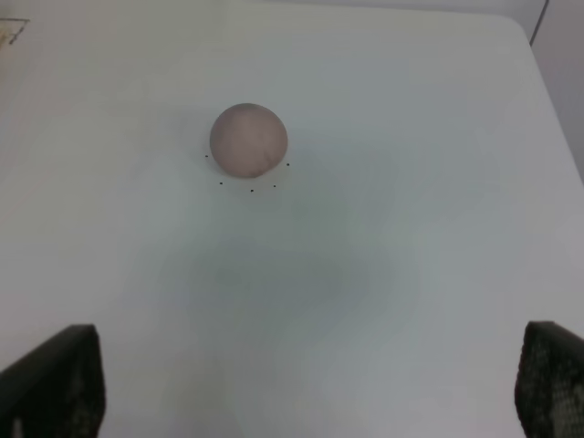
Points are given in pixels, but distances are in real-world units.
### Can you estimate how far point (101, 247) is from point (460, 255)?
26.1 centimetres

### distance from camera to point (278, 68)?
55.1 centimetres

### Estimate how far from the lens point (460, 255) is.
41.1 centimetres

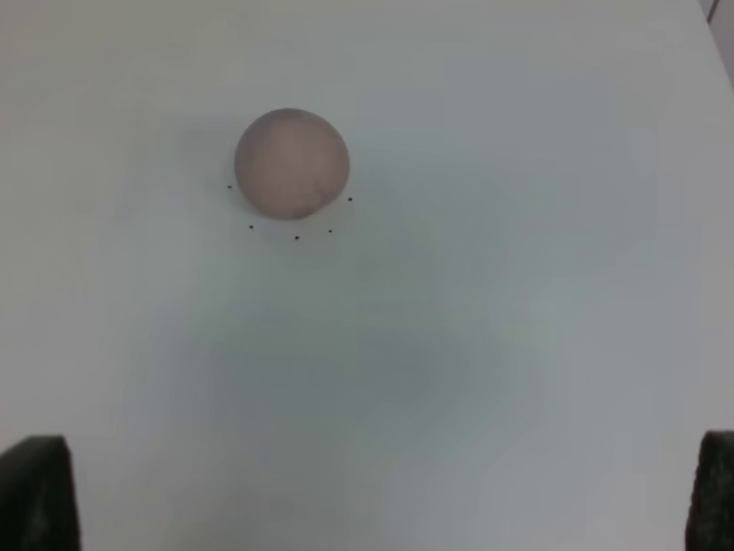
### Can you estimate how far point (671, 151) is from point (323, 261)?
22.9 centimetres

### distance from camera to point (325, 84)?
53.2 centimetres

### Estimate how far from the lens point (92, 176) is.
46.7 centimetres

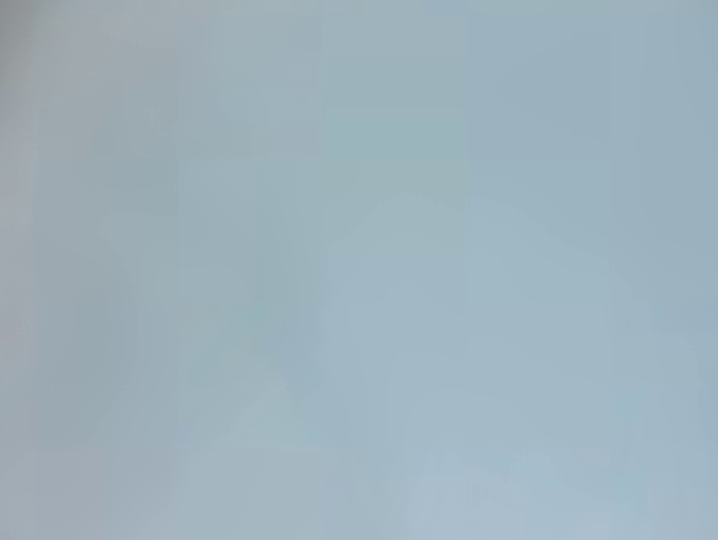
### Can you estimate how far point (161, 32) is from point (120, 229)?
3.1 centimetres

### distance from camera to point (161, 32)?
21.2 centimetres

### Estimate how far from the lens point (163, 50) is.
21.2 centimetres

